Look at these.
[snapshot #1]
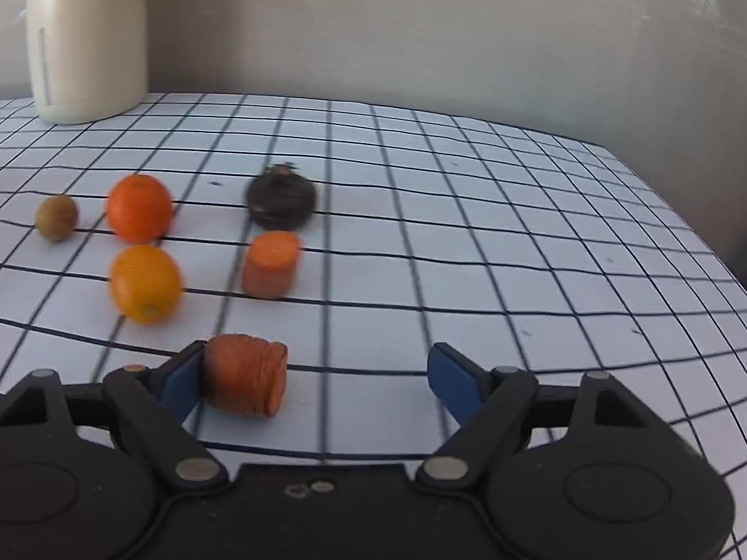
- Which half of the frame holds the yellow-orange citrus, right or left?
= left
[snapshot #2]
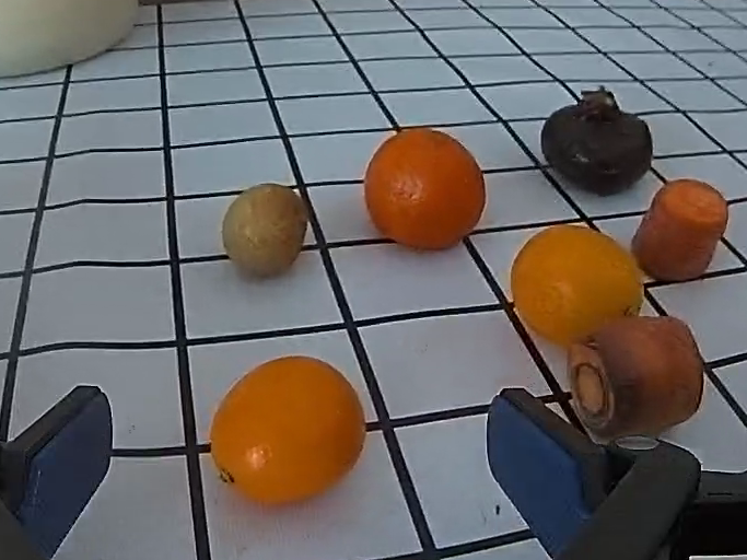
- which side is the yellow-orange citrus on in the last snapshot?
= right
